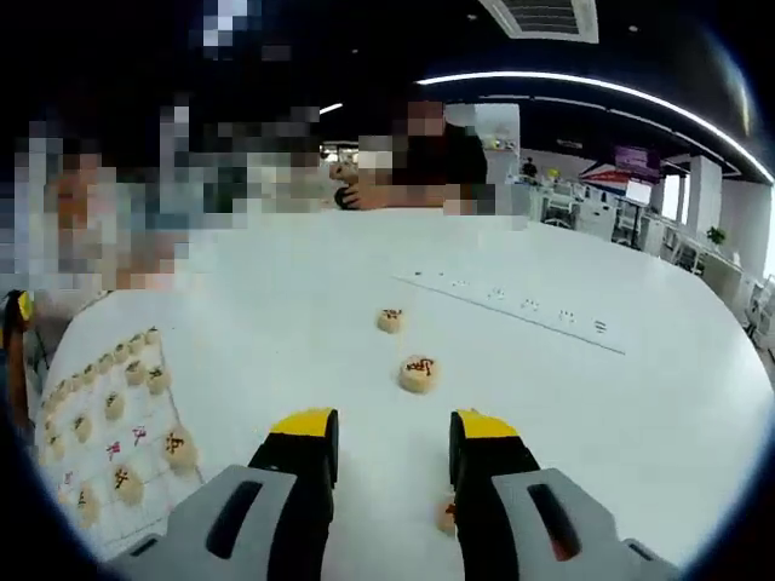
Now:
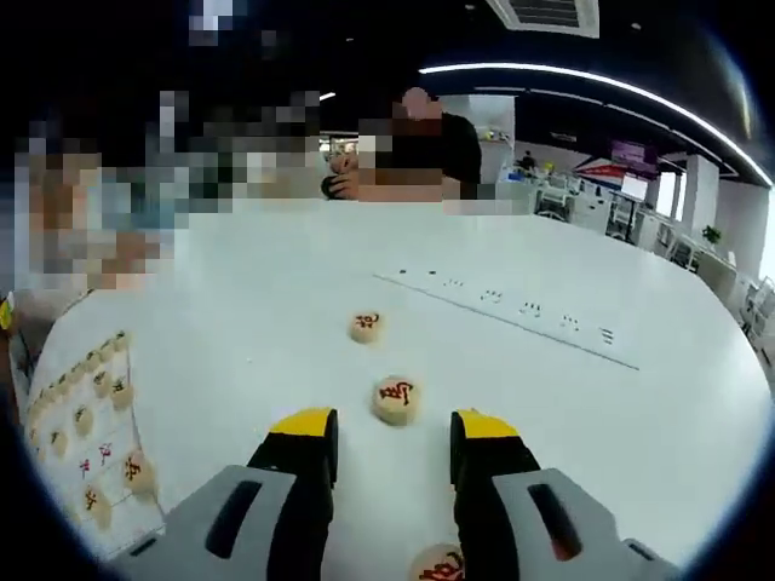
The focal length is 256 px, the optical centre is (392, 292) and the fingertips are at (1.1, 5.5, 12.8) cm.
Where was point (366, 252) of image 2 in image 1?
[382, 256]
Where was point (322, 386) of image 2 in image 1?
[349, 377]
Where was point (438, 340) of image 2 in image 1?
[452, 330]
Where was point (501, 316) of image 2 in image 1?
[505, 311]
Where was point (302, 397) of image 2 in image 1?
[325, 390]
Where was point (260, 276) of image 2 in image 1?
[285, 278]
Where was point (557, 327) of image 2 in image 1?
[555, 320]
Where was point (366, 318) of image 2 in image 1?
[391, 311]
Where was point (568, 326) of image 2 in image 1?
[565, 319]
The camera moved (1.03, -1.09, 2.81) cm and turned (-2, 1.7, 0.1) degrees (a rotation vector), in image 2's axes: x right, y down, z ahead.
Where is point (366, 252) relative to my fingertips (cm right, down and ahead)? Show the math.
Match in image 1: (382, 256)
Lens distortion: small
Without the rotation = (382, 256) rotated by (2, -1.7, -0.1) degrees = (374, 247)
Shift in x = 374 - 366 = 8 px, too small to triangulate
Depth ≈ 34.9 cm
Right of the camera = (x - centre x) * depth / focal length = (366 - 392) * 34.9 / 256 = -3.5 cm
Down from the camera = (y - centre y) * depth / focal length = (252 - 292) * 34.9 / 256 = -5.5 cm
Offset = (right, down, depth) - fingertips = (-3.5, -5.5, 34.9) - (1.1, 5.5, 12.8) = (-4.6, -11.0, 22.1) cm
Between the fingers? no
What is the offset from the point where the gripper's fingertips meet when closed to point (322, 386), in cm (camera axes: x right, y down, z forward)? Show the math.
Match in image 1: (349, 377)
Lens distortion: too large to triangulate
Depth ≈ 14.7 cm
Right of the camera ≈ -4.3 cm
Down from the camera ≈ 5.9 cm
Offset = (right, down, depth) - fingertips = (-4.3, 5.9, 14.7) - (1.1, 5.5, 12.8) = (-5.4, 0.4, 1.9) cm
Between the fingers? no
